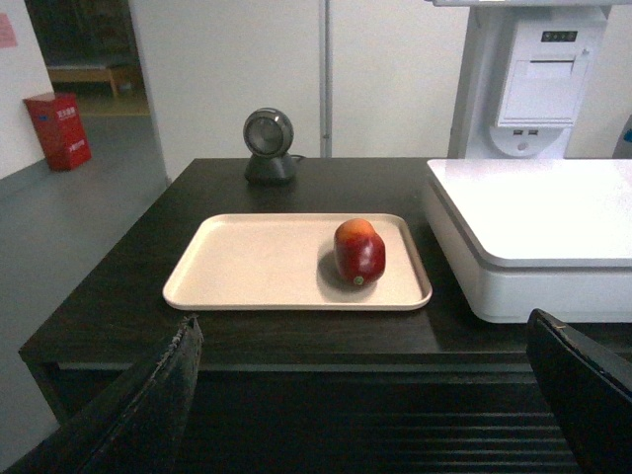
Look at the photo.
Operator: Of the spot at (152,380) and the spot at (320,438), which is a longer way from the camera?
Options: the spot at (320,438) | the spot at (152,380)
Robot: the spot at (320,438)
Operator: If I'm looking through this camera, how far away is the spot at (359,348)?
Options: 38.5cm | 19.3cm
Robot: 38.5cm
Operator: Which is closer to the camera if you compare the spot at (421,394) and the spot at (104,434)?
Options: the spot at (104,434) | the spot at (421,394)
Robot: the spot at (104,434)
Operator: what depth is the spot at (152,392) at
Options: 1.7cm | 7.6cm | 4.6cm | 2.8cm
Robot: 7.6cm
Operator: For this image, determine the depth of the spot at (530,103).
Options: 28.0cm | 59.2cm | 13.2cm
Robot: 59.2cm
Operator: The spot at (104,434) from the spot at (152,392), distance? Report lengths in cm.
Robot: 1.2cm.
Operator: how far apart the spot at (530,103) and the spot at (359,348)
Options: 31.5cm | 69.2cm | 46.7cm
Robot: 46.7cm
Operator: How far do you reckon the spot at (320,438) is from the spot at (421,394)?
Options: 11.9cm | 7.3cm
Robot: 11.9cm
